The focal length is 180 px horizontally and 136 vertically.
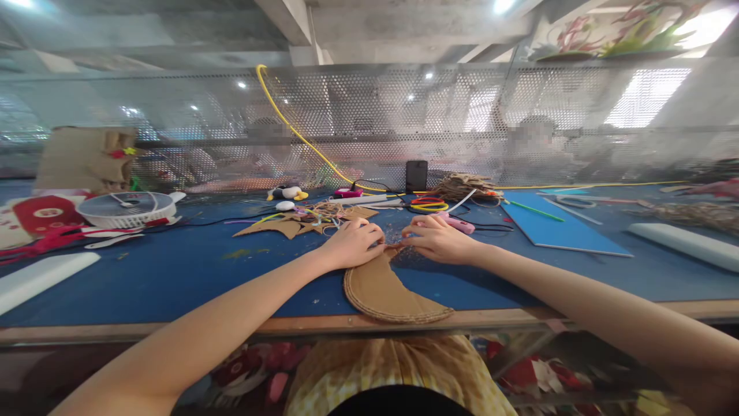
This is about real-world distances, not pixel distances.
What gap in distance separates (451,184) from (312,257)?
54.6cm

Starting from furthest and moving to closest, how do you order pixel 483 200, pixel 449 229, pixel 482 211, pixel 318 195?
pixel 318 195
pixel 483 200
pixel 482 211
pixel 449 229

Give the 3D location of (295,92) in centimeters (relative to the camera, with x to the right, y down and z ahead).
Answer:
(-134.4, -266.8, 317.7)

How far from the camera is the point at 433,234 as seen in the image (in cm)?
31.2

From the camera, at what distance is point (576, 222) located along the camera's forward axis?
455 mm

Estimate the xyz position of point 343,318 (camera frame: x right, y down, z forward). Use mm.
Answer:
(-38, 194, 239)

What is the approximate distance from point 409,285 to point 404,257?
7.1cm

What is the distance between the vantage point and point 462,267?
313mm

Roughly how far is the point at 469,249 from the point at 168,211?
0.812 metres

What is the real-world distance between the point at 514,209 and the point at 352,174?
27.37 inches

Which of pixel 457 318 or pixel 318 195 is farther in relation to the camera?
pixel 318 195

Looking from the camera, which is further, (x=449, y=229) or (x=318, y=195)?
(x=318, y=195)

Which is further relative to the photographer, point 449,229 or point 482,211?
point 482,211

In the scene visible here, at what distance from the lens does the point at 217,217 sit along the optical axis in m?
0.543

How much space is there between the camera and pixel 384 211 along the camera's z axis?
551mm

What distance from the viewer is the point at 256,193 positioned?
2.469 feet

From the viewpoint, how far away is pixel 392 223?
0.478 metres

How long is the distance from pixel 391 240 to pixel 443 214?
0.170 m

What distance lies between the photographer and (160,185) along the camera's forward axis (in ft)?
2.803

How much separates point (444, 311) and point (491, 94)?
5.483 meters

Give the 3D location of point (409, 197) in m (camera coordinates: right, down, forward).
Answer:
(0.133, -0.047, 0.659)

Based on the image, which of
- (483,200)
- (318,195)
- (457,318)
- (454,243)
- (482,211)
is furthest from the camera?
(318,195)

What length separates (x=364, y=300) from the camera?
0.837ft
